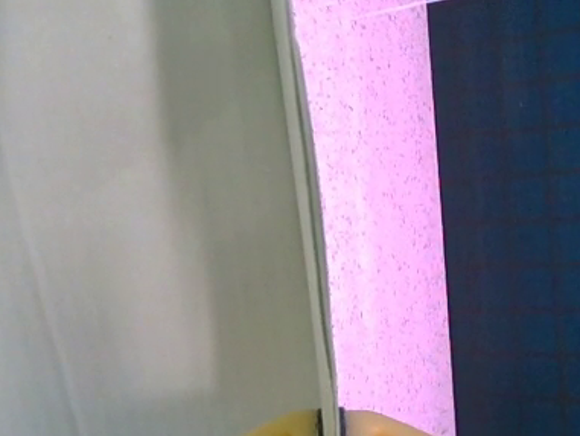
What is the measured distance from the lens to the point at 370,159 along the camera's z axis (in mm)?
383

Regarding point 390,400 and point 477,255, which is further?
point 477,255

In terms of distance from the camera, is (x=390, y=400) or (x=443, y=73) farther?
(x=443, y=73)

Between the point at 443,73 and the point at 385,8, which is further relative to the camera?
the point at 443,73

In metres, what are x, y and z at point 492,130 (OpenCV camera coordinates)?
(0.171, -0.074, 0.494)

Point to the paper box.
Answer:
(67, 156)

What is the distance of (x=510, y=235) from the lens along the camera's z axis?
492 millimetres

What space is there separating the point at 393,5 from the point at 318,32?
0.456 ft

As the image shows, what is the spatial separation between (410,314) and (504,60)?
0.23 m

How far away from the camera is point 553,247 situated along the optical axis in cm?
47.7

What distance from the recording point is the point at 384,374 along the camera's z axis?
381mm

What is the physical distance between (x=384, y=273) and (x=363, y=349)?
0.06m

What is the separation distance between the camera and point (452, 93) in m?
0.51

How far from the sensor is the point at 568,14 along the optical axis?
46.1cm

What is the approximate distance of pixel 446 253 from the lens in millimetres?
518

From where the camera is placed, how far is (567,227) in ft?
1.55

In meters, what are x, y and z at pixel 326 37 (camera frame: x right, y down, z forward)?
(0.021, -0.102, 0.336)

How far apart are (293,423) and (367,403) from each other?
0.952 feet
